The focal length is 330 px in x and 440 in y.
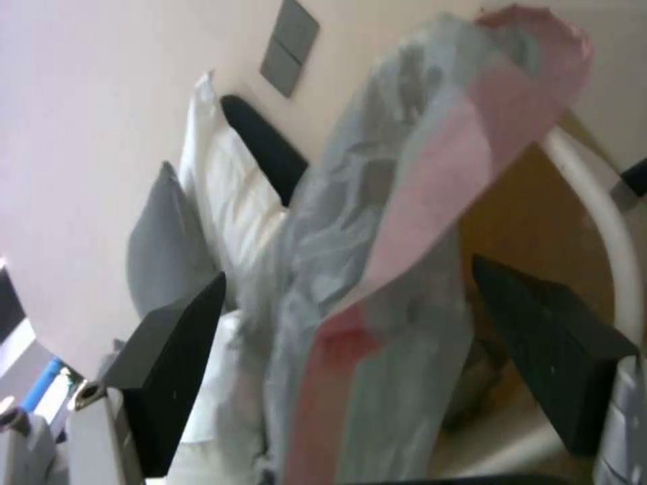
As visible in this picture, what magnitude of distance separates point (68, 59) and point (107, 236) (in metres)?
0.74

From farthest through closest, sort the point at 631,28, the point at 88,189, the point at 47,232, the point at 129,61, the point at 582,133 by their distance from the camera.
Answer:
the point at 47,232 → the point at 88,189 → the point at 129,61 → the point at 582,133 → the point at 631,28

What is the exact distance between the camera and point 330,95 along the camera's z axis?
79.2cm

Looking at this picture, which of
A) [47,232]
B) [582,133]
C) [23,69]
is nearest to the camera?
[582,133]

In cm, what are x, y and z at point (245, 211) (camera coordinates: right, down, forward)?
(-19.3, -6.2, 80.8)

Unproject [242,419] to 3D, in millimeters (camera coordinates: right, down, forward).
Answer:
(-118, 188, 469)

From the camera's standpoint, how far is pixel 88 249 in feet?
5.63

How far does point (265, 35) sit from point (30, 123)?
116.0cm

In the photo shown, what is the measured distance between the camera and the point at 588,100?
0.60 meters

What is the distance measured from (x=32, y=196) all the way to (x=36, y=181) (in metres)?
0.14

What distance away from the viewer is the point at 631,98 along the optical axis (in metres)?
0.58

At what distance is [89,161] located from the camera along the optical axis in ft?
4.25

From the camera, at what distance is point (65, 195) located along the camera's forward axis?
1517mm

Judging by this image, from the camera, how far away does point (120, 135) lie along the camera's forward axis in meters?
1.14

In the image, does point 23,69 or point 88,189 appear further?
point 88,189

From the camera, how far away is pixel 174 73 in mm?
922

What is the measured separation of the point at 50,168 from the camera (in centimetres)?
143.2

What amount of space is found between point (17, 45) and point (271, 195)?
1007 mm

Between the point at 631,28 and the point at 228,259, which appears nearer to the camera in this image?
the point at 631,28

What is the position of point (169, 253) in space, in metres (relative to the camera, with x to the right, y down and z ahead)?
(-0.357, 0.015, 0.756)

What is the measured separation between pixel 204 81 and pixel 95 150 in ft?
2.42

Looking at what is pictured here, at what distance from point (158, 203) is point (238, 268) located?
22.1 cm

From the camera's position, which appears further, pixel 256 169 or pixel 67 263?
pixel 67 263
